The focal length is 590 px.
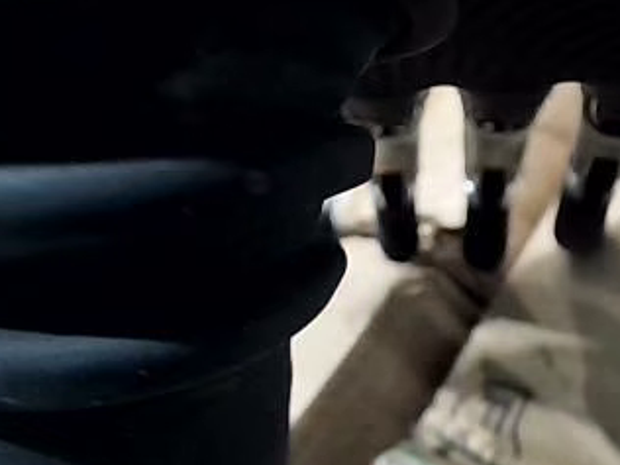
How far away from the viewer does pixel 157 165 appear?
5.5cm

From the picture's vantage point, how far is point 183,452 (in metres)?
0.07

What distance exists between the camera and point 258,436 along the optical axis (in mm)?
73

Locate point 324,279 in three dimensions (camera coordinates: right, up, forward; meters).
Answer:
(0.002, -0.006, 0.071)

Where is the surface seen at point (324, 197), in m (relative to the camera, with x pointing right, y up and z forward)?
(0.002, 0.004, 0.067)

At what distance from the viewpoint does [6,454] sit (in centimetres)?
6.5

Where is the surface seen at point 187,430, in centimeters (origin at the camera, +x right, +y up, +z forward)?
(-1.4, -2.3, 6.7)

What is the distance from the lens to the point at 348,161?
67 mm

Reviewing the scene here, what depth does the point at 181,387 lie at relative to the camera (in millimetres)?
61

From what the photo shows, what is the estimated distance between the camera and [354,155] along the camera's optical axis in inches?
2.64

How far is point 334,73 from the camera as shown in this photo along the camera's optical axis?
6.0 centimetres

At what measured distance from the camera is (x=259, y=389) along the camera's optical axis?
2.82 inches
